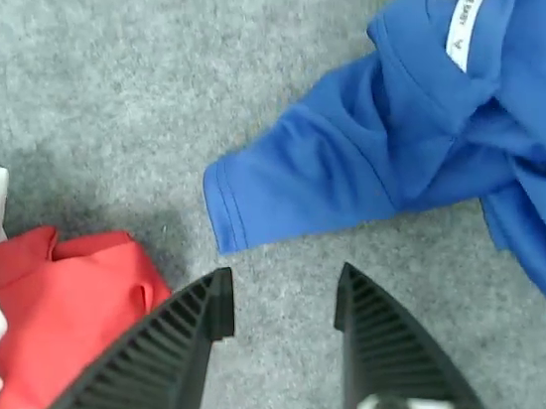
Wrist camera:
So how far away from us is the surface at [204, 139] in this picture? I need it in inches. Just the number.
9.5
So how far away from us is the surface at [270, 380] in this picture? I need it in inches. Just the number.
9.5
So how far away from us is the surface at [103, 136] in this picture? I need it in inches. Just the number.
9.4
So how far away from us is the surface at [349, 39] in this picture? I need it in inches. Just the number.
9.3
